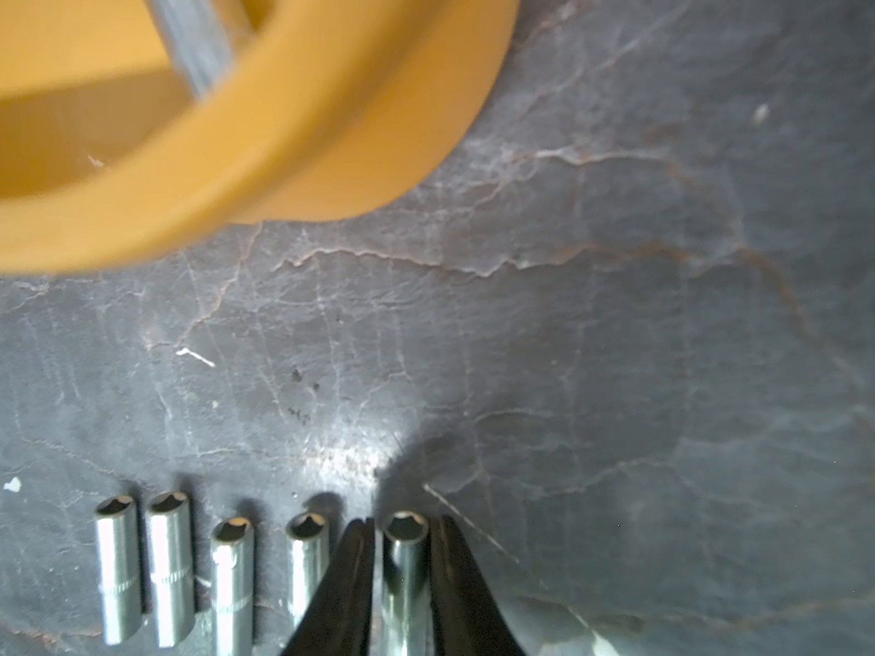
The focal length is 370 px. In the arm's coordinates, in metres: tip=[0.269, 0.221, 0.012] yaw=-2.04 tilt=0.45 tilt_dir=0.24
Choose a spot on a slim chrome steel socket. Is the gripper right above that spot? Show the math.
Slim chrome steel socket: at (404, 580)
Going straight down, the gripper lands at: (403, 536)
Gap right in the picture ≈ 0.004 m
Gap up in the picture ≈ 0.000 m
Picture right, in the arm's axes = (cos(yaw), sin(yaw)) = (cos(-2.04), sin(-2.04)) = (-0.452, -0.892)
Picture up, in the arm's axes = (-sin(yaw), cos(yaw)) = (0.892, -0.452)
Move = gap right × picture right + gap up × picture up = 0.004 × (-0.452, -0.892) + 0.000 × (0.892, -0.452) = (-0.002, -0.004) m
New position = tip + move = (0.269, 0.221) + (-0.002, -0.004) = (0.267, 0.217) m
Length of the move = √((-0.002)² + (-0.004)²) = 0.004 m
Lined up (within 0.02 m)? 0.004 < 0.02, so yes
